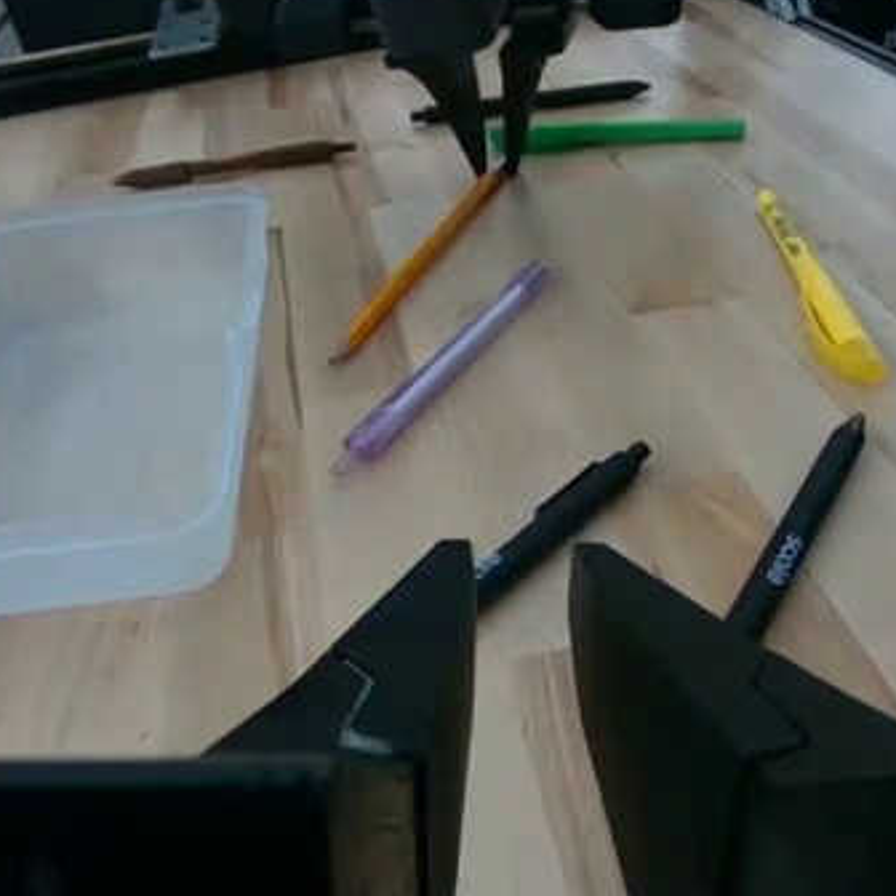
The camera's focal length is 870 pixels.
- If a gripper meant to grasp the leftmost of the yellow marker at (846, 350) or the lilac pen at (425, 382) in the image slipped onto the other one, which did it end up grasping?
- the yellow marker
- Drawing a vertical divider line midway between the yellow marker at (846, 350) and the orange pencil at (444, 236), which side of it is the orange pencil at (444, 236) on, right or left?
- left
- If the gripper was sweeping leftward in the camera view to line up with the green pen at (556, 137) and stopped now, which describes its error, overshot or stopped short?
- overshot
